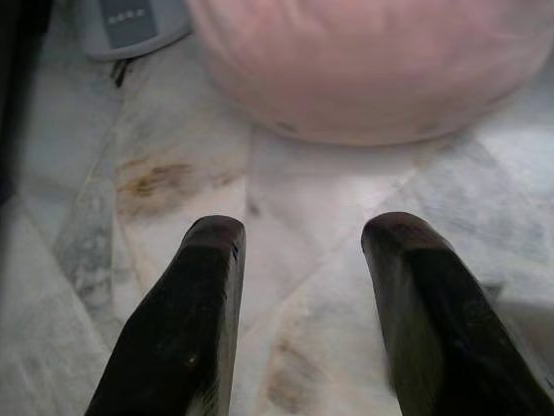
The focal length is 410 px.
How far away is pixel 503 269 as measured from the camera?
586 millimetres

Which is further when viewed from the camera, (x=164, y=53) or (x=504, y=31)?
(x=164, y=53)

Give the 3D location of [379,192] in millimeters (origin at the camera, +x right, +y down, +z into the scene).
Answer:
(161, -24, 633)

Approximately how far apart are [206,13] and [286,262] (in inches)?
15.56

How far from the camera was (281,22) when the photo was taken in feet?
1.227

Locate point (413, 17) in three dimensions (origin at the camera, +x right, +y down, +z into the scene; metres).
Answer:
(0.119, -0.167, 0.350)

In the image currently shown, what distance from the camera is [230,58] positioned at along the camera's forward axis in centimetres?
40.8

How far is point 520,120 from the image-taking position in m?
0.597

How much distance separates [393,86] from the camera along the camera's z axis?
1.318ft

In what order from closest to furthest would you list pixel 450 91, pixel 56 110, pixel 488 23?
pixel 488 23 < pixel 450 91 < pixel 56 110

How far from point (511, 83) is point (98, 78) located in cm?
72.3

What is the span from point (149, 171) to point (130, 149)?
0.207 ft

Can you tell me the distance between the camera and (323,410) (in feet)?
2.040

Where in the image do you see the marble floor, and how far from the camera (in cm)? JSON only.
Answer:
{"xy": [356, 218], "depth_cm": 63.7}

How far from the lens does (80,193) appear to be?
2.528 ft

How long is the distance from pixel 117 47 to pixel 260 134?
12.75 inches

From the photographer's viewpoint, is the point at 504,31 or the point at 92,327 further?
the point at 92,327

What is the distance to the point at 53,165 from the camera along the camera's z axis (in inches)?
31.42
